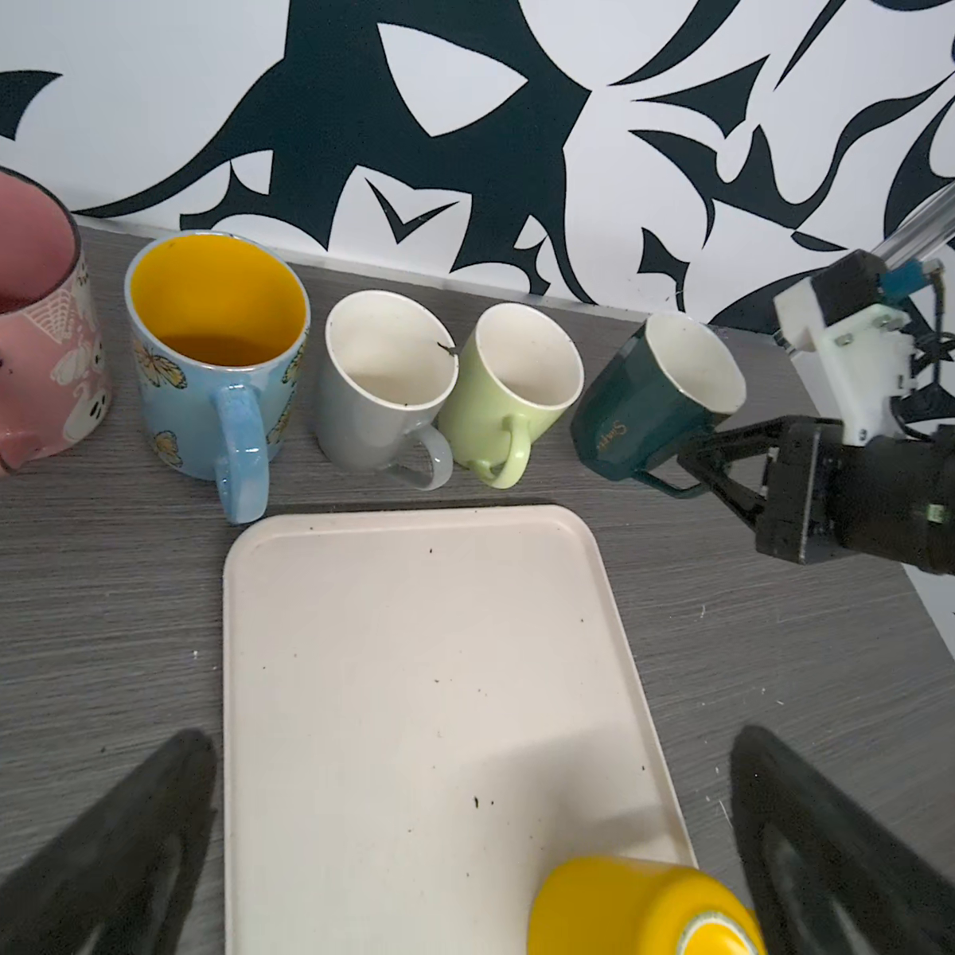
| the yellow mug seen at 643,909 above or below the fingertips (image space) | below |
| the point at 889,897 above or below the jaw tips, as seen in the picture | below |
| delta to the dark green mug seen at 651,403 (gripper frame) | right by 12.4 cm, then down by 4.0 cm, then forward by 26.6 cm |
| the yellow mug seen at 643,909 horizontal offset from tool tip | right by 8.0 cm |
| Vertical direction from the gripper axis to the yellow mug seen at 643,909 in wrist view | down |
